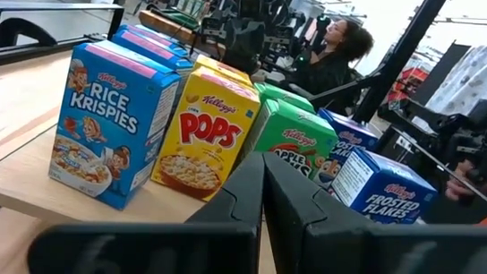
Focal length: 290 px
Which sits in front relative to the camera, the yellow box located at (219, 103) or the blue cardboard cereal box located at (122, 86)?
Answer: the blue cardboard cereal box
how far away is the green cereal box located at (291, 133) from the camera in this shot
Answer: 27.9 cm
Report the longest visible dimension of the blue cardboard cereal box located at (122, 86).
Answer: 12.8 cm
